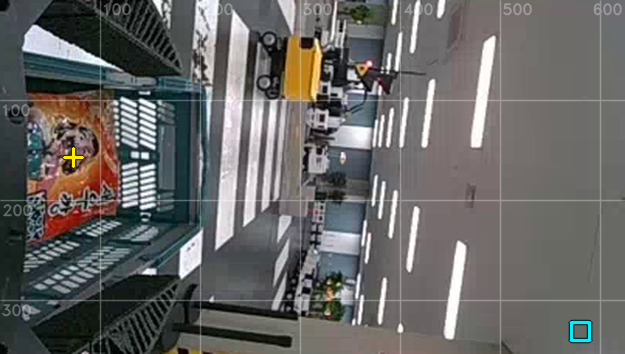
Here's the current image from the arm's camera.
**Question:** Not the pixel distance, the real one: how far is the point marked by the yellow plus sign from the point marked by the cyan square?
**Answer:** ~2.78 meters

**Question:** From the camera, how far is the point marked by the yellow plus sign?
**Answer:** ~0.36 meters

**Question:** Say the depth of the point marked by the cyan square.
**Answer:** ~2.10 meters

